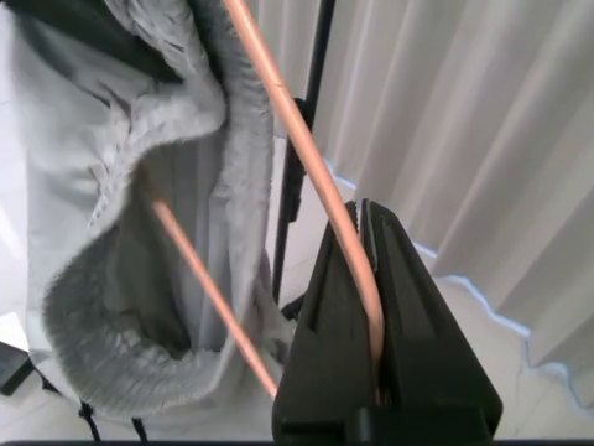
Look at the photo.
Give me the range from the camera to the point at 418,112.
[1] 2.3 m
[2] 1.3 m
2
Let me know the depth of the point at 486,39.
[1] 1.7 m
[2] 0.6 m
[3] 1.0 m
3
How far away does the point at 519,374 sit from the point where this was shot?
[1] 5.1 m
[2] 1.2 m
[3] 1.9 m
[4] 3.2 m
2
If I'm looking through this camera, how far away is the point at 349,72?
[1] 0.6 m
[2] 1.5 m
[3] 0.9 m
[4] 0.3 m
2
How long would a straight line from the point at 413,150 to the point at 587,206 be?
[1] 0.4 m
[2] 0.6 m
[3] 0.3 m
2
